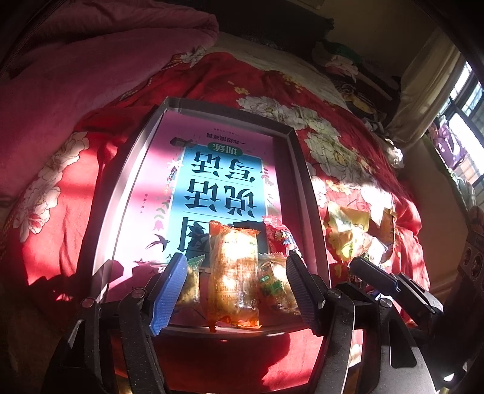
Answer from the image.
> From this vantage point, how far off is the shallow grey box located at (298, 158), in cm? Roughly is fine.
Around 27 centimetres.
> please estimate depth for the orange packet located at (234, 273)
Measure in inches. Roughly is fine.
About 6 inches.
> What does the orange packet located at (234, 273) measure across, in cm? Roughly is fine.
4 centimetres
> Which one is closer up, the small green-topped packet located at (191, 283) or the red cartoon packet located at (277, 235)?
It looks like the small green-topped packet is nearer.
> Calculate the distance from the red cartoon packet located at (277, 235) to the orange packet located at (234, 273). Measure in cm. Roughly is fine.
The distance is about 6 centimetres.
